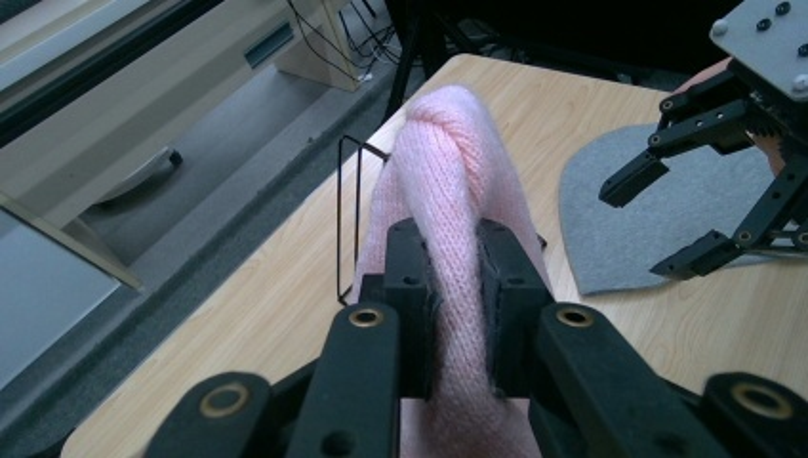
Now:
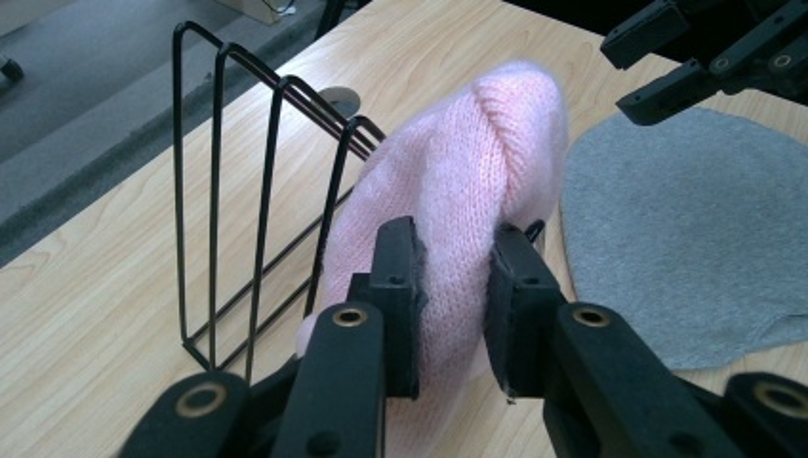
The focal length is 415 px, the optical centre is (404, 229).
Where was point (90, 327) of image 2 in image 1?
[287, 295]
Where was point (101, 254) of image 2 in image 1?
[286, 258]
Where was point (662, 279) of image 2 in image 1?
[626, 239]
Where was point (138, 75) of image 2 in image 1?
[258, 147]
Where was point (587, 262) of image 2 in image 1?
[576, 233]
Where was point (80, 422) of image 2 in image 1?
[291, 340]
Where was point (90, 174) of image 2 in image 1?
[233, 227]
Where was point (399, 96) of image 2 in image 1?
hidden
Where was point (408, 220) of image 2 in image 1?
moved
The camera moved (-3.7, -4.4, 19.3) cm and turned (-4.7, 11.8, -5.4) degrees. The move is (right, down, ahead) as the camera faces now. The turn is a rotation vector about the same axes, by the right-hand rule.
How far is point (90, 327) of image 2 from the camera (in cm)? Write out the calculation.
In image 1: (287, 295)
Lens distortion: small
Without the rotation = (287, 295) rotated by (4.7, -11.8, 5.4) degrees = (184, 248)
Parallax in x = 184 - 90 = 94 px
Pixels from centre = 184 - 404 = -220 px
Depth = (focal length * move right - pixels from centre * move ahead) / parallax = (415 * (-3.7) - (-220) * 19.3) / 94 = (-1535.5 - (-4246)) / 94 = 2710.5 / 94 = 28.8 cm
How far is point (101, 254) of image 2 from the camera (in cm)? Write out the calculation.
In image 1: (286, 258)
Lens distortion: small
Without the rotation = (286, 258) rotated by (4.7, -11.8, 5.4) degrees = (186, 208)
Parallax in x = 186 - 101 = 85 px
Pixels from centre = 186 - 404 = -218 px
Depth = (focal length * move right - pixels from centre * move ahead) / parallax = (415 * (-3.7) - (-218) * 19.3) / 85 = (-1535.5 - (-4207.4)) / 85 = 2671.9 / 85 = 31.4 cm
